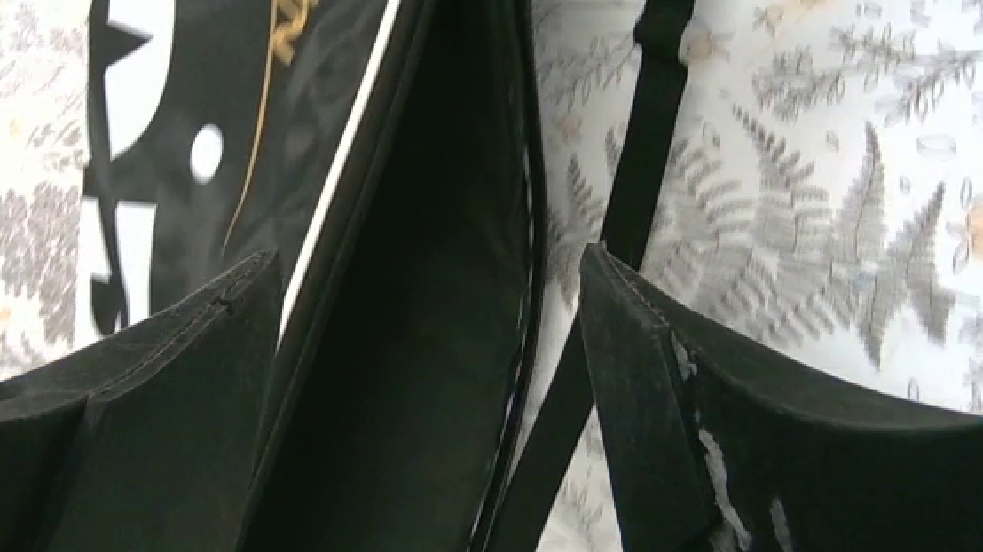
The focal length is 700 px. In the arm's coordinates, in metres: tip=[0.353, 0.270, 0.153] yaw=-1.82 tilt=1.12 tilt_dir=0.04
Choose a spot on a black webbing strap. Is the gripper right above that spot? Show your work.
Black webbing strap: pixel (545, 458)
Where the gripper would land: (617, 280)
Offset right in the picture: about -0.032 m
Offset up in the picture: about -0.069 m
Picture right, in the arm's axes = (cos(yaw), sin(yaw)) = (cos(-1.82), sin(-1.82)) = (-0.247, -0.969)
Picture up, in the arm's axes = (-sin(yaw), cos(yaw)) = (0.969, -0.247)
Move = offset right * picture right + offset up * picture up = -0.032 * (-0.247, -0.969) + (-0.069) * (0.969, -0.247) = (-0.059, 0.048) m
Target = tip + move = (0.353, 0.270) + (-0.059, 0.048) = (0.294, 0.318) m
Length of the move = sqrt((-0.059)^2 + 0.048^2) = 0.076 m
Lined up (within 0.02 m)? 0.076 >= 0.02, so no
